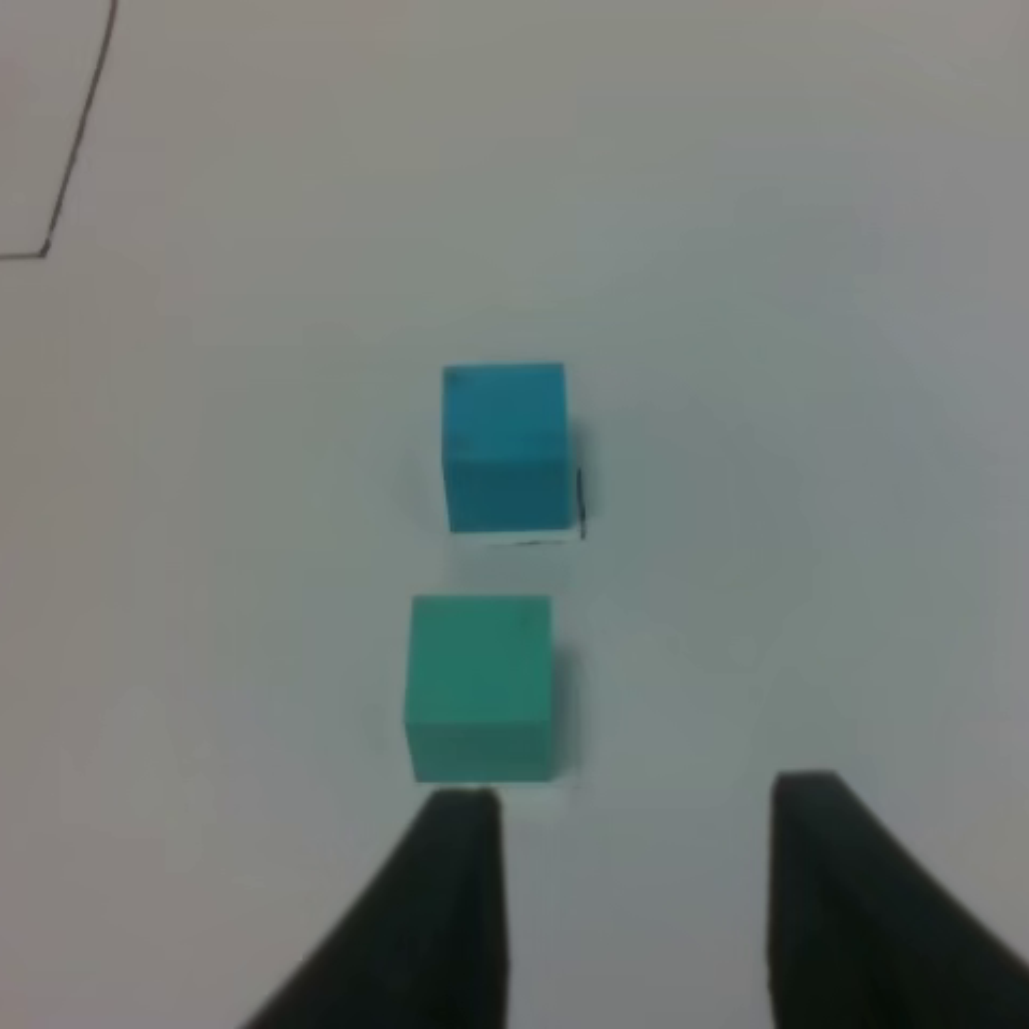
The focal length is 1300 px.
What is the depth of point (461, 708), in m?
0.357
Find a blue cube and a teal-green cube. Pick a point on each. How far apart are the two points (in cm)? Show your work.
Blue cube: at (506, 449), depth ≈ 40.9 cm
Teal-green cube: at (479, 691), depth ≈ 36.0 cm
Difference across the image ≈ 7.0 cm
Depth difference = 40.9 - 36.0 = 4.9 cm
Total distance = √(difference across the image² + depth difference²) = √(7.0² + 4.9²) = 8.5 cm
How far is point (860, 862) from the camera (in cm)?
9.8
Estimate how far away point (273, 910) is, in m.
0.360
